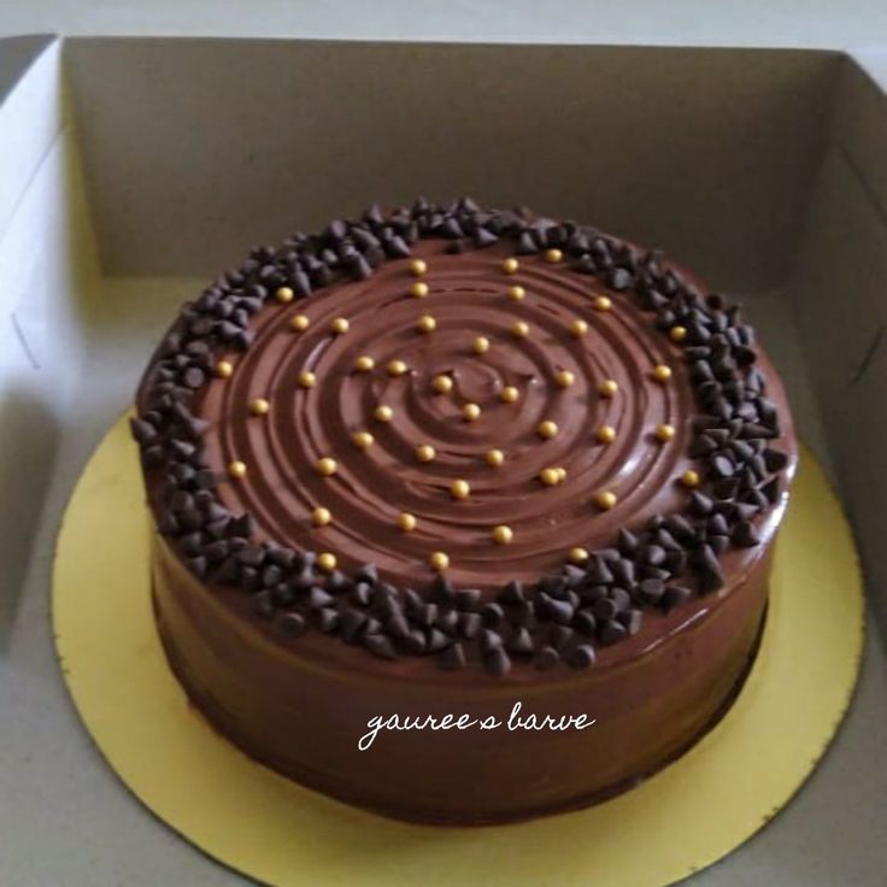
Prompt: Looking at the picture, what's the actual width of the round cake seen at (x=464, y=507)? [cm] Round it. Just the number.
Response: 18

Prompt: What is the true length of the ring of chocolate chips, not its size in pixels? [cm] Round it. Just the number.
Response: 18

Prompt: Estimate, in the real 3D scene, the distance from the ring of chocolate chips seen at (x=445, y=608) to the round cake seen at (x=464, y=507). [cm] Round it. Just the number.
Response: 4

